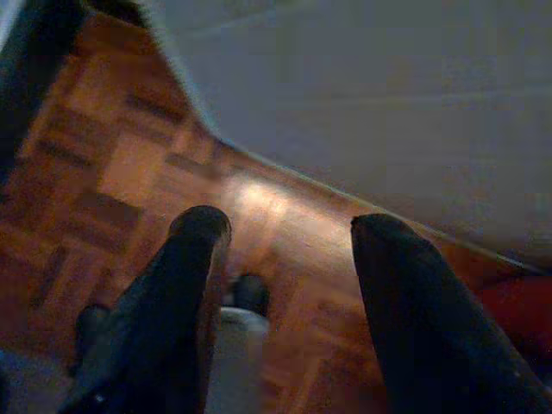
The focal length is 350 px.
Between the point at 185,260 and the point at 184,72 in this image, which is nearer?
the point at 185,260

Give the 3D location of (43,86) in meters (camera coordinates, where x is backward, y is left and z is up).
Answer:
(-0.643, 0.430, 0.220)

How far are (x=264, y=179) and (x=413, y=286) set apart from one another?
1.920ft

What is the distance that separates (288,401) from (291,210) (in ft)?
1.146

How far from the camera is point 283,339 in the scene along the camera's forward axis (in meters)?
0.636

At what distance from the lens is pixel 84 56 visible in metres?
0.655

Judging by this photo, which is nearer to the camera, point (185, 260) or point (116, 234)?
point (185, 260)

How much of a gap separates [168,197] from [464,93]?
535 millimetres

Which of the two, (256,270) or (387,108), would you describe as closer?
(387,108)

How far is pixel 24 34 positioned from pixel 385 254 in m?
0.730

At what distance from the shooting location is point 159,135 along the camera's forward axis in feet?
2.151

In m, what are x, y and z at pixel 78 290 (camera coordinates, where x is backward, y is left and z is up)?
(-0.624, 0.354, -0.155)

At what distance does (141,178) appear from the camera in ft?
2.121

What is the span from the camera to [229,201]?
0.644 meters

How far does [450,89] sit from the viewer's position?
8.38 inches

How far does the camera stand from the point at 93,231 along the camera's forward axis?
24.98 inches

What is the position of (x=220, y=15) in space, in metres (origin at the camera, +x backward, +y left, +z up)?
(-0.243, 0.038, 0.134)

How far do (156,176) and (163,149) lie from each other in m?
0.053

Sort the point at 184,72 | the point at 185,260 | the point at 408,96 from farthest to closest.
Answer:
the point at 184,72 → the point at 408,96 → the point at 185,260

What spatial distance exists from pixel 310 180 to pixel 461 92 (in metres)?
0.437

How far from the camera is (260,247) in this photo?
0.639 meters

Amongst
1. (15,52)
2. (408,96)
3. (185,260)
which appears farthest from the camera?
(15,52)

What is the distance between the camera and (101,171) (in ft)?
2.125
